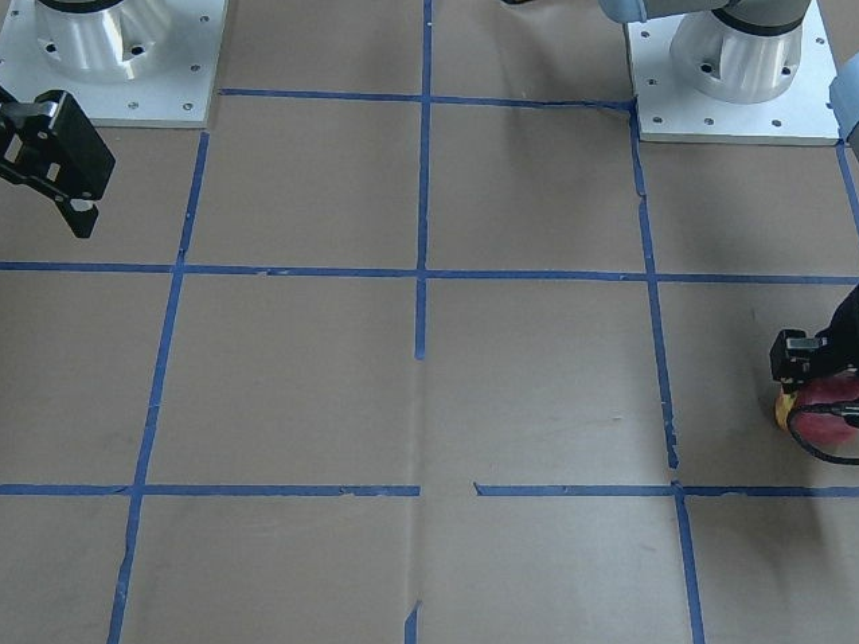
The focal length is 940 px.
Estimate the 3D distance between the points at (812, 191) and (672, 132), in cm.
17.1
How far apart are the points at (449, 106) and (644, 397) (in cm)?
42.4
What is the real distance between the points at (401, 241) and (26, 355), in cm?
38.3
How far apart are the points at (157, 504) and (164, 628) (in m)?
0.111
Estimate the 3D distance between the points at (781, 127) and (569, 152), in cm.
25.0
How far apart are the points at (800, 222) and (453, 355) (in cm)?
41.9
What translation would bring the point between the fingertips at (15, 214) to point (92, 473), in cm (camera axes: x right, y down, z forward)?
-7.0, 19.4, 27.3
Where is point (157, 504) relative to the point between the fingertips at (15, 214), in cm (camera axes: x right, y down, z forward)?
-0.8, 22.0, 26.5
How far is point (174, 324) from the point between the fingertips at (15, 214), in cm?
36.5
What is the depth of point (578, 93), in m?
1.102
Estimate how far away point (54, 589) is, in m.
0.796
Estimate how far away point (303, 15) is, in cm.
115.5
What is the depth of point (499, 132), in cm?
107.5
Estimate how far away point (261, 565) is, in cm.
81.1
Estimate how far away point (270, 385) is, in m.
0.902
